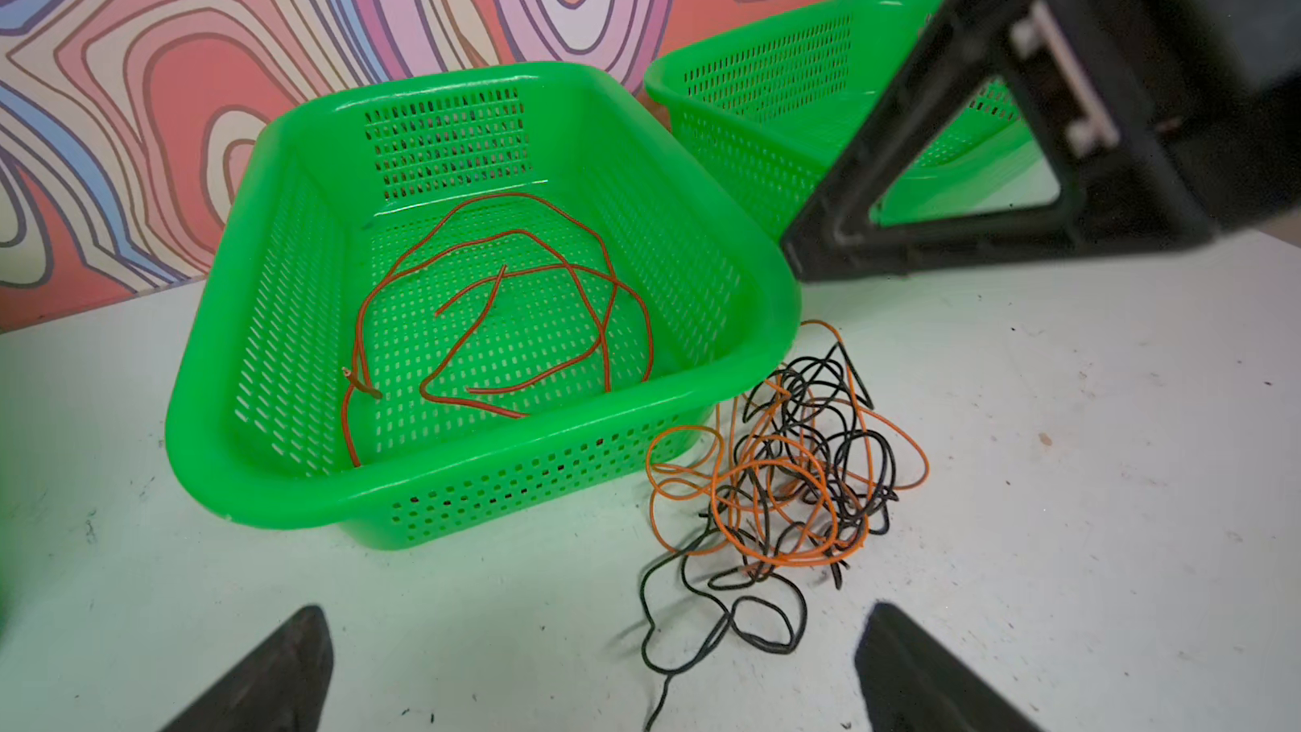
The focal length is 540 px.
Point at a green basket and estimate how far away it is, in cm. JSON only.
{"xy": [372, 160], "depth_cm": 45.4}
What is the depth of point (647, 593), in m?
0.247
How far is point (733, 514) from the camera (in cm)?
26.9
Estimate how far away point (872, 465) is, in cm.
28.3
